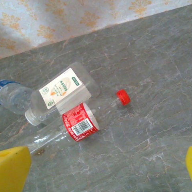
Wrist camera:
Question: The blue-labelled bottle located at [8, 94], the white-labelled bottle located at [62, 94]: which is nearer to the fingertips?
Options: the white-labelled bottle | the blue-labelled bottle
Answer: the white-labelled bottle

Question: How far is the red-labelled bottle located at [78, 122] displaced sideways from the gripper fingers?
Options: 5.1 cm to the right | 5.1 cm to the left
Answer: 5.1 cm to the left

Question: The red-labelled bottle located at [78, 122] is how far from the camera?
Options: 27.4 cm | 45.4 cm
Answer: 27.4 cm

